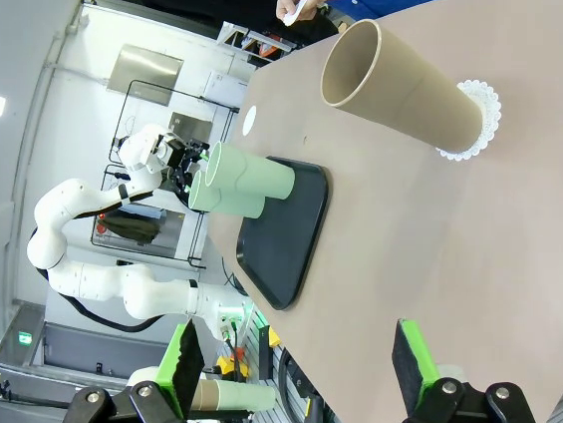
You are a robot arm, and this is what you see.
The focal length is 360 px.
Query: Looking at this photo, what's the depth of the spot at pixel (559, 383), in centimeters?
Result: 19.8 centimeters
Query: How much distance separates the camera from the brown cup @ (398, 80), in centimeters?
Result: 27.1 centimeters
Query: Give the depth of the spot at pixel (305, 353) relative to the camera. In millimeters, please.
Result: 532 millimeters
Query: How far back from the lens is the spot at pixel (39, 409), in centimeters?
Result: 245.3 centimeters
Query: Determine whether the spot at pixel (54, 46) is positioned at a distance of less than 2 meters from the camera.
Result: no
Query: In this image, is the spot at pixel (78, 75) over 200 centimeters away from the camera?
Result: yes
